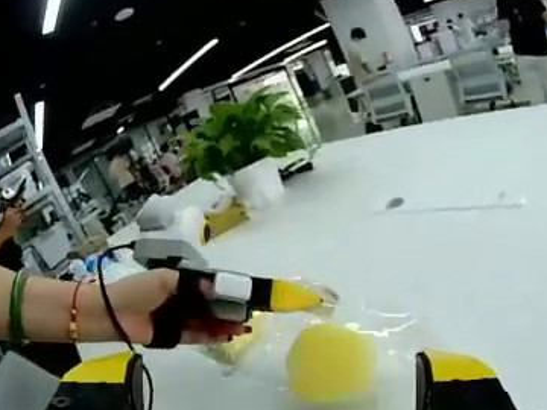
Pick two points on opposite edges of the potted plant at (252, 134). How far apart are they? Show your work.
Real size: about 28.7 cm
Edge pixels: (227, 177), (278, 92)
Apparent size = sqrt((278 - 227)^2 + (177 - 92)^2) = 99 px
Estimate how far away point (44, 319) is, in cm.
23.5
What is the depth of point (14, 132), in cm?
177.3
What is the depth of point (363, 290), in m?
0.412
